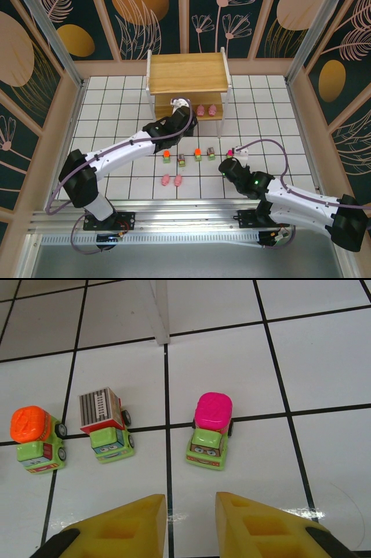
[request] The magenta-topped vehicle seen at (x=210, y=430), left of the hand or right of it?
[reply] Right
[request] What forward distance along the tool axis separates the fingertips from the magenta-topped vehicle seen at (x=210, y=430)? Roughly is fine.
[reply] 7 centimetres
